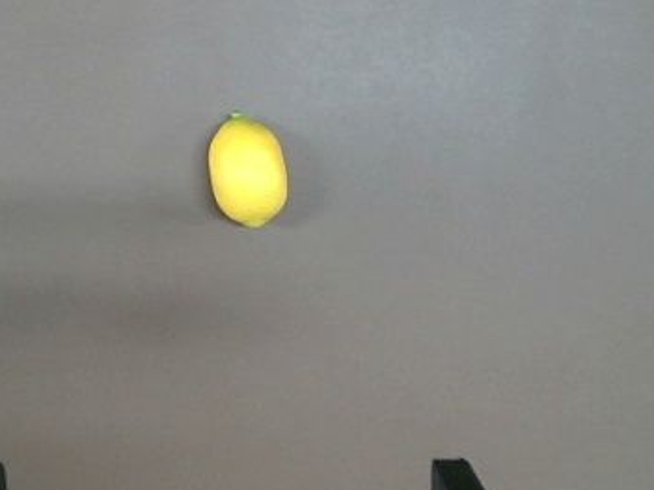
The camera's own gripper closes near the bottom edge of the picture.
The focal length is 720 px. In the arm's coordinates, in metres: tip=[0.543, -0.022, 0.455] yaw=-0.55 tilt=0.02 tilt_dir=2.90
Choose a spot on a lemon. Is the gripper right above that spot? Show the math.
Lemon: pixel (250, 181)
Going straight down, the gripper lands at: (260, 220)
Error right in the picture: about -0.007 m
Error up in the picture: about 0.032 m
Picture right, in the arm's axes = (cos(yaw), sin(yaw)) = (cos(-0.55), sin(-0.55)) = (0.853, -0.523)
Picture up, in the arm's axes = (-sin(yaw), cos(yaw)) = (0.523, 0.853)
Move = error right * picture right + error up * picture up = -0.007 * (0.853, -0.523) + 0.032 * (0.523, 0.853) = (0.011, 0.031) m
New position = tip + move = (0.543, -0.022) + (0.011, 0.031) = (0.554, 0.009) m
Distance to move = sqrt(0.011^2 + 0.031^2) = 0.033 m
Lined up (within 0.02 m)? 0.033 >= 0.02, so no
